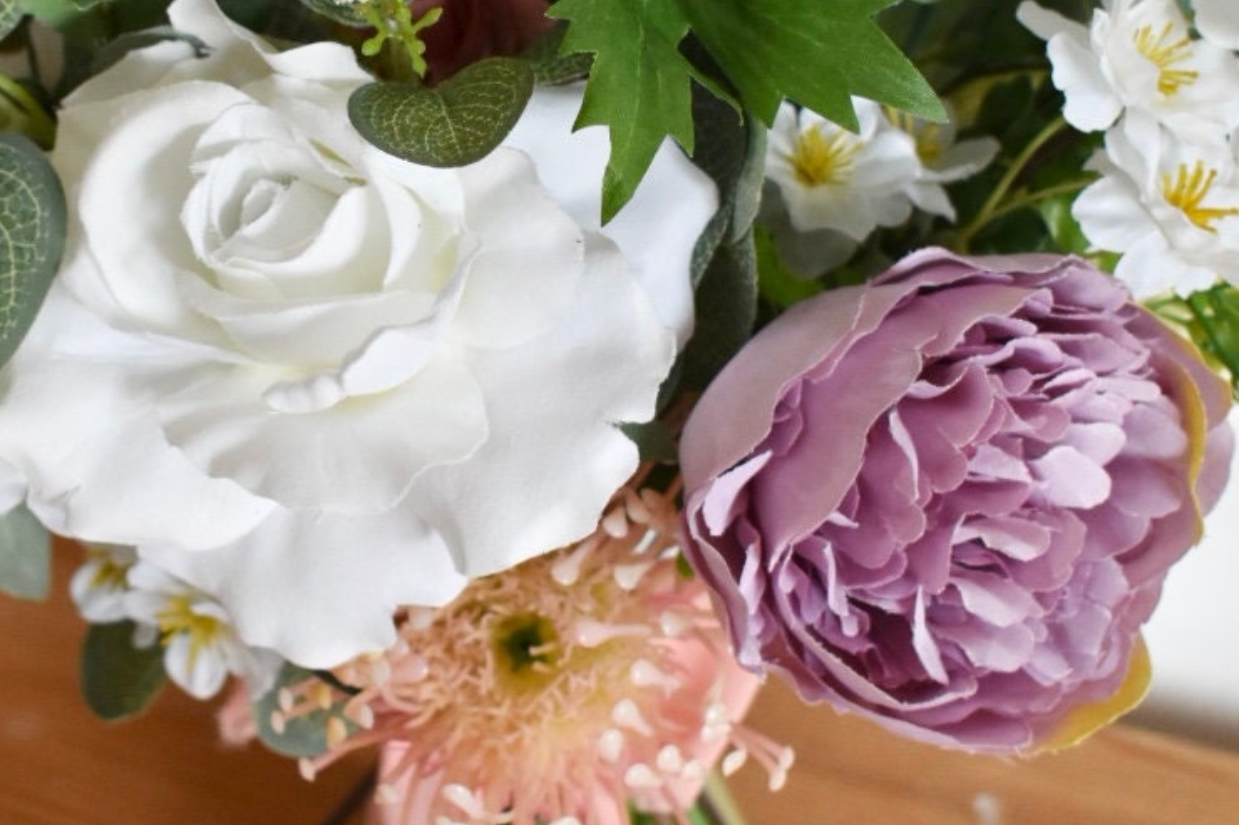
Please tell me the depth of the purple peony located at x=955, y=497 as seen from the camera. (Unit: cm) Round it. That's 37 cm.
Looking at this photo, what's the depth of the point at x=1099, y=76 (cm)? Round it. Around 38 cm.
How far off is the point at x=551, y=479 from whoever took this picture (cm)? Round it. Roughly 35 cm from the viewpoint.
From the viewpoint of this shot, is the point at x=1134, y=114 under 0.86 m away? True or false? True
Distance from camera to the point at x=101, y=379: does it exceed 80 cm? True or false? False
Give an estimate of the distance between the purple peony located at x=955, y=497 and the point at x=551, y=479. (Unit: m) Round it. 0.06 m
